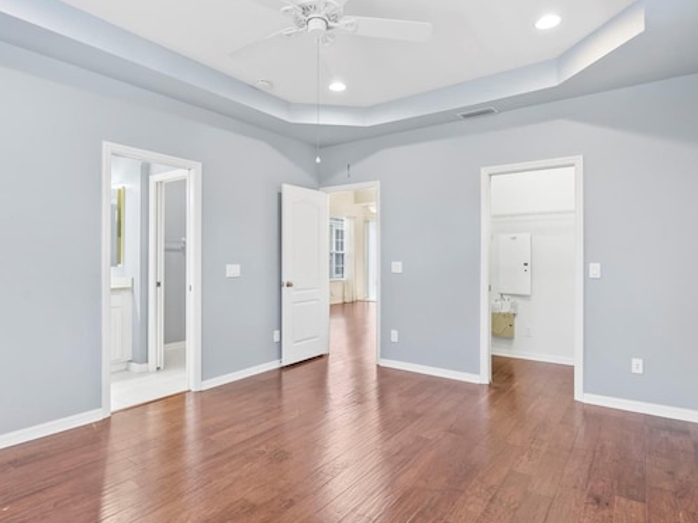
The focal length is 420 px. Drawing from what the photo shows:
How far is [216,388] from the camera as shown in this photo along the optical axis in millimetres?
4112

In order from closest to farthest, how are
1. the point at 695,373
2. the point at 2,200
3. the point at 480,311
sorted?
the point at 2,200 < the point at 695,373 < the point at 480,311

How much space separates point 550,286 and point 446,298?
1.54 m

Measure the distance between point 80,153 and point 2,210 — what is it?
2.23 feet

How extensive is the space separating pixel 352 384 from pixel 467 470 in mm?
1841

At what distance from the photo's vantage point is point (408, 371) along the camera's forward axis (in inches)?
186

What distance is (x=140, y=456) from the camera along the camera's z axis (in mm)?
2669

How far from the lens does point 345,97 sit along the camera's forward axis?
437cm

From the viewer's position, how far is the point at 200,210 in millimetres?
4082

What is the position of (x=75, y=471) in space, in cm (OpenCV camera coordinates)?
(-164, 126, 246)

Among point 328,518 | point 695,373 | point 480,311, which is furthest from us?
point 480,311

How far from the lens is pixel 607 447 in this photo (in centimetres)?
287

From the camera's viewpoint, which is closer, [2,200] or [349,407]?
[2,200]

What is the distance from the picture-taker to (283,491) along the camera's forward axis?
229cm

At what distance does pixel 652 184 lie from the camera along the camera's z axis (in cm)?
352

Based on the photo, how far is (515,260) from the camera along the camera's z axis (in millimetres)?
5360

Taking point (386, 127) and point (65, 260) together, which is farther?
point (386, 127)

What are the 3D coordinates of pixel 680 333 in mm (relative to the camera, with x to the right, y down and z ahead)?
(2598, 572, 3402)

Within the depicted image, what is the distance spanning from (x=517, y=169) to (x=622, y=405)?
2276 mm

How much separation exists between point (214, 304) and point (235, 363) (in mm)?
690

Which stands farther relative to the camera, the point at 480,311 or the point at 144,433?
the point at 480,311

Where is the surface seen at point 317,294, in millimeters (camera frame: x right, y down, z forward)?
(-403, 419, 5313)

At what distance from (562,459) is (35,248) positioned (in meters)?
3.80
